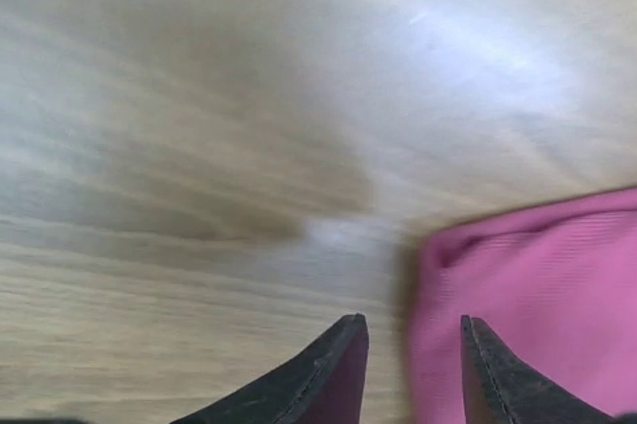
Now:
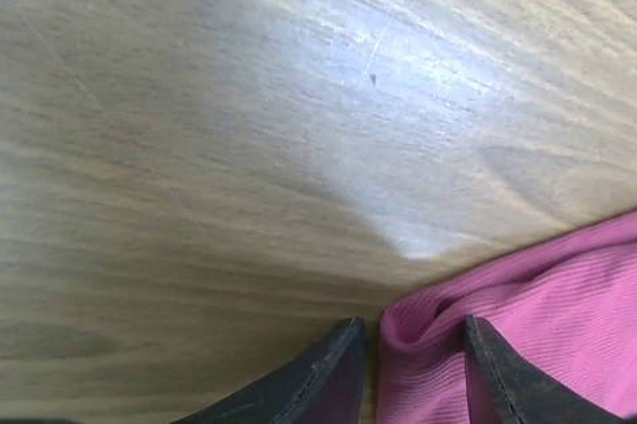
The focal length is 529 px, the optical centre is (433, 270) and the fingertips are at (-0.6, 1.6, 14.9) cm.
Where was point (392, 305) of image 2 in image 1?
[429, 236]
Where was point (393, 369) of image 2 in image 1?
[426, 288]
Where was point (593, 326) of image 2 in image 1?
[602, 279]
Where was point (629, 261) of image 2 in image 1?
out of view
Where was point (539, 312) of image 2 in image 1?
[551, 257]
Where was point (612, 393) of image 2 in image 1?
[619, 344]
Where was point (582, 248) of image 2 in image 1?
[598, 209]
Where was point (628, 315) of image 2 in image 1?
[635, 272]
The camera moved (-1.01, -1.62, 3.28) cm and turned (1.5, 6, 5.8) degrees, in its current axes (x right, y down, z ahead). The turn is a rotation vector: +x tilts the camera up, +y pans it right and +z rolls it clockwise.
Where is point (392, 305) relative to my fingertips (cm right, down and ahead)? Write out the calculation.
In image 1: (429, 236)
Lens distortion: small
With the camera's turn undone = (429, 236) rotated by (-1.5, -6, -5.8) degrees = (371, 253)
Parallax in y = 253 - 305 = -52 px
Pixels from centre = 253 - 270 = -17 px
Depth = (focal length * move down - pixels from centre * move ahead) / parallax = (529 * (-1.62) - (-17) * 3.28) / (-52) = (-856.98 - (-55.76)) / (-52) = -801.22 / (-52) = 15.4 cm
Right of the camera = (x - centre x) * depth / focal length = (392 - 433) * 15.4 / 529 = -1.2 cm
Down from the camera = (y - centre y) * depth / focal length = (305 - 270) * 15.4 / 529 = 1.0 cm
From the fingertips = (right, down, depth) - fingertips = (-1.2, 1.0, 15.4) - (-0.6, 1.6, 14.9) = (-0.6, -0.6, 0.5) cm
Between the fingers? maybe
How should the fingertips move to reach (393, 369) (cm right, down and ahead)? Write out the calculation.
In image 1: (426, 288)
Lens distortion: small
With the camera's turn undone = (426, 288) rotated by (-1.5, -6, -5.8) degrees = (373, 305)
Parallax in y = 305 - 369 = -64 px
Pixels from centre = 305 - 270 = 35 px
Depth = (focal length * move down - pixels from centre * move ahead) / parallax = (529 * (-1.62) - 35 * 3.28) / (-64) = (-856.98 - 114.8) / (-64) = -971.78 / (-64) = 15.2 cm
Right of the camera = (x - centre x) * depth / focal length = (393 - 433) * 15.2 / 529 = -1.1 cm
Down from the camera = (y - centre y) * depth / focal length = (369 - 270) * 15.2 / 529 = 2.8 cm
From the fingertips = (right, down, depth) - fingertips = (-1.1, 2.8, 15.2) - (-0.6, 1.6, 14.9) = (-0.5, 1.2, 0.3) cm
Between the fingers? yes
